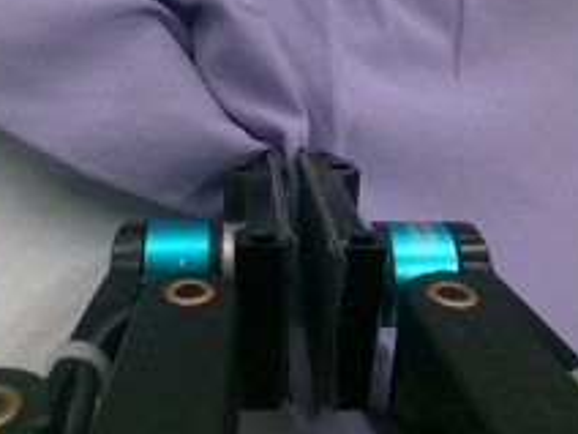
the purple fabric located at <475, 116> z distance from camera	0.130 metres.
